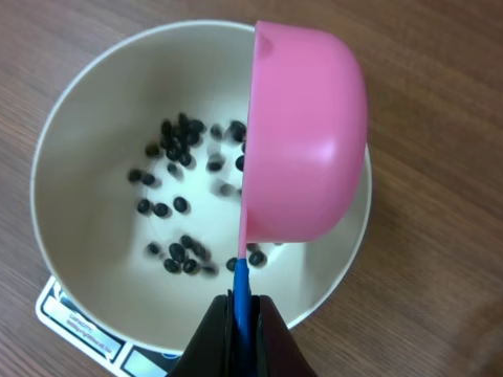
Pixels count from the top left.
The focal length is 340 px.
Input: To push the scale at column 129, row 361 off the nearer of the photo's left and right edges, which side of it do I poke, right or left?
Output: Right.
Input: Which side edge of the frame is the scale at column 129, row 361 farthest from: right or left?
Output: Right.
